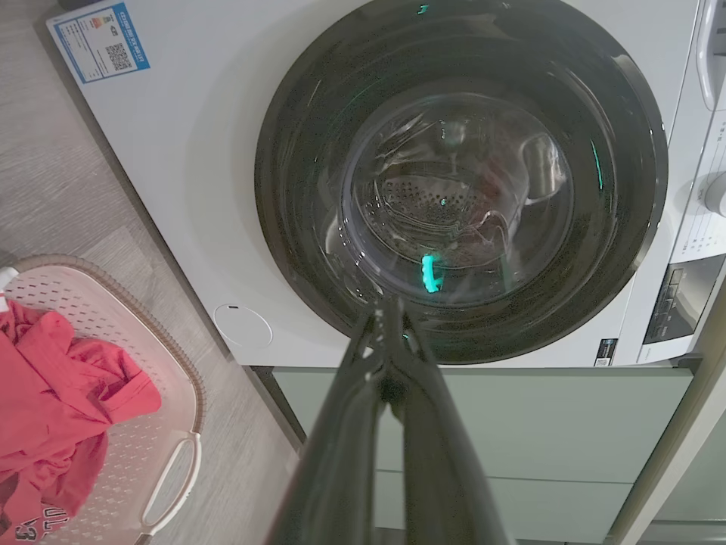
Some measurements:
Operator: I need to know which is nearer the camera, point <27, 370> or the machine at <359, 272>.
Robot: Point <27, 370>
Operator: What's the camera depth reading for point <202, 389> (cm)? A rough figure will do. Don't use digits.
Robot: Forty-nine centimetres
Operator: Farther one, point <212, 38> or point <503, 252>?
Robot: Point <503, 252>
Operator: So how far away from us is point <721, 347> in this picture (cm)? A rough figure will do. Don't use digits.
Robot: Fifty-three centimetres
